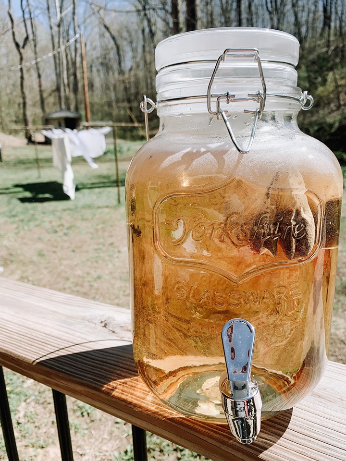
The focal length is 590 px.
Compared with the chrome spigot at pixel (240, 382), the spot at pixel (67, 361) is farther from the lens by 19.0 cm.
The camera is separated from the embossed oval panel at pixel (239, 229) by 52.5 cm.
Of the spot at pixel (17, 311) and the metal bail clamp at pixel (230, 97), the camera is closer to the metal bail clamp at pixel (230, 97).
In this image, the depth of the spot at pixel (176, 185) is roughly 53.4 cm.
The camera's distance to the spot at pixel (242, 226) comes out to 52.4 cm.
